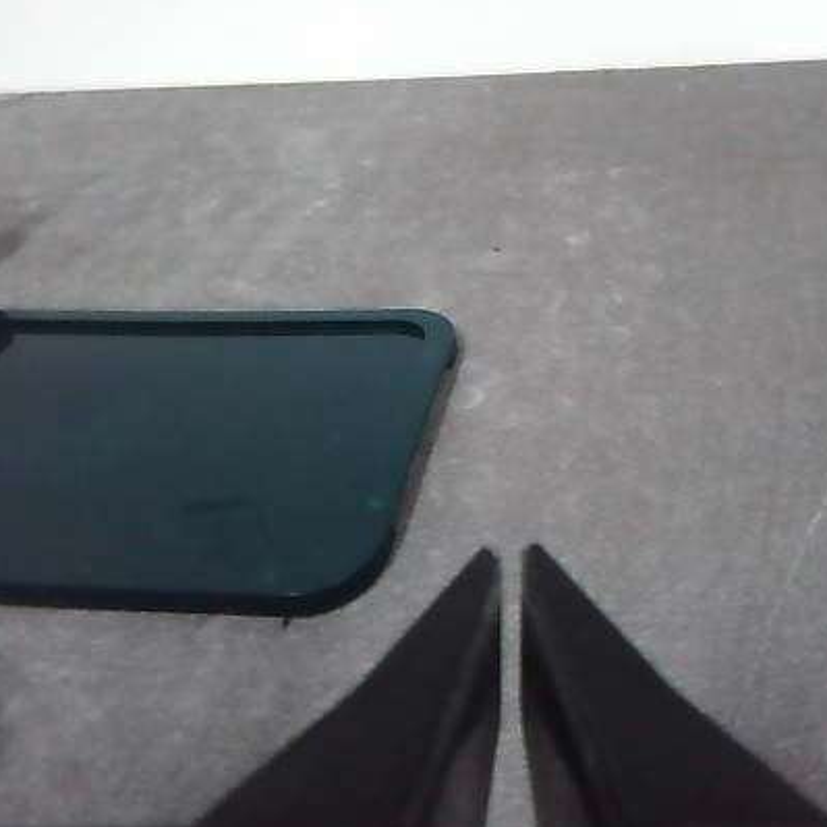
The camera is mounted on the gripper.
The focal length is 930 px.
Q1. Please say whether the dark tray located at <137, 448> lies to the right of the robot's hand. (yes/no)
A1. no

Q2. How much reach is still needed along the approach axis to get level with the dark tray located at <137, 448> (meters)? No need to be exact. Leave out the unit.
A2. 0.20

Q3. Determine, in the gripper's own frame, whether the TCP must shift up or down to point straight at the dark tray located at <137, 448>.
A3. down

